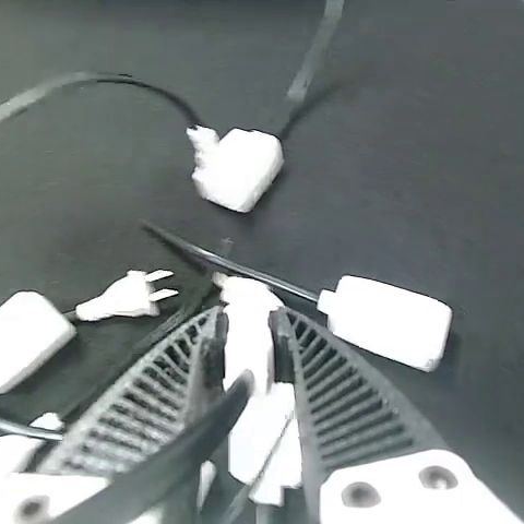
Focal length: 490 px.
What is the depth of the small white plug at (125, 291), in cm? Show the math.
Actual span ≈ 2.1 cm
Endpoints: (124, 278), (127, 316)
Apparent span = √((127 - 124)² + (316 - 278)²) = 38 px
Depth = focal length × actual span / apparent span = 490 × 2.1 / 38 = 27.1 cm
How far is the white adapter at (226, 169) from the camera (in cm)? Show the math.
Actual span ≈ 4.9 cm
Endpoints: (195, 168), (277, 172)
Apparent span = √((277 - 195)² + (172 - 168)²) = 82 px
Depth = focal length × actual span / apparent span = 490 × 4.9 / 82 = 29.3 cm
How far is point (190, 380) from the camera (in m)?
0.10
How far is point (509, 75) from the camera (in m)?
0.33
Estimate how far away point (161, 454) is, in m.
0.08
